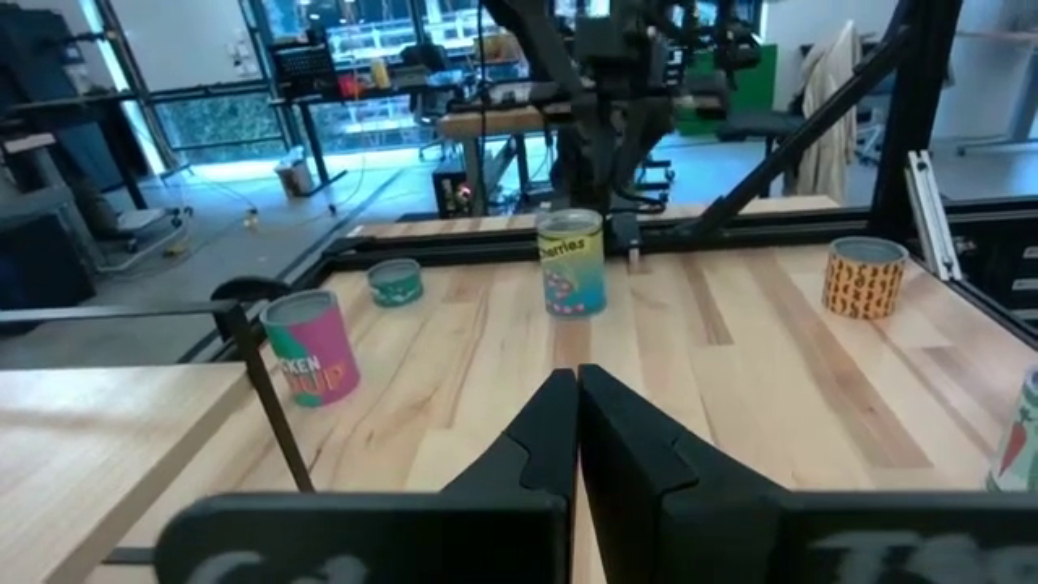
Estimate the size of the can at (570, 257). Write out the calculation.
Physical size ≈ 11.1 cm
Edge pixels: (569, 209), (573, 316)
Size in pixels = √((573 − 569)² + (316 − 209)²) = 107 px
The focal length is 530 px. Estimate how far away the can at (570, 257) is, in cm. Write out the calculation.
Depth = focal length × physical size ÷ size in pixels = 530 × 11.1 ÷ 107 = 55.0 cm
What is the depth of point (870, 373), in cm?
42.6
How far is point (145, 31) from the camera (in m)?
4.190
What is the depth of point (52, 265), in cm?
272.1
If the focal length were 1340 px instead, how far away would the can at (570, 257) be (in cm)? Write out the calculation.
Depth = focal length × physical size ÷ size in pixels = 1340 × 11.1 ÷ 107 = 139.0 cm
